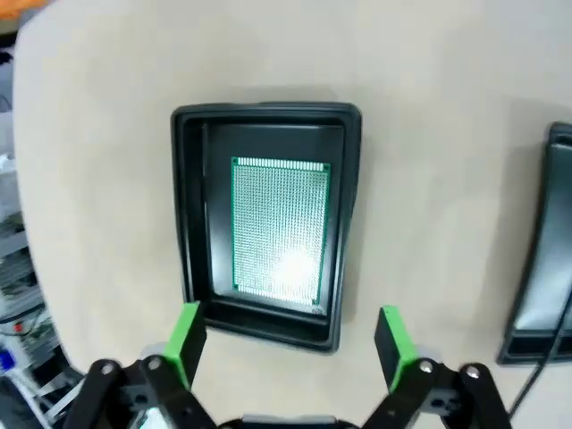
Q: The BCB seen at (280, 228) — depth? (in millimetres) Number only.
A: 256
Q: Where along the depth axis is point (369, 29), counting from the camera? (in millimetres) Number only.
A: 191
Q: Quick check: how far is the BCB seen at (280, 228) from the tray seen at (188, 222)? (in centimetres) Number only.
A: 7.4
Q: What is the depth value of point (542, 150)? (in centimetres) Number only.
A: 17.5
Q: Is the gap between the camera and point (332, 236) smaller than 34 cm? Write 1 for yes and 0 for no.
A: 1
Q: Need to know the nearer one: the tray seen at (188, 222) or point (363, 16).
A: point (363, 16)
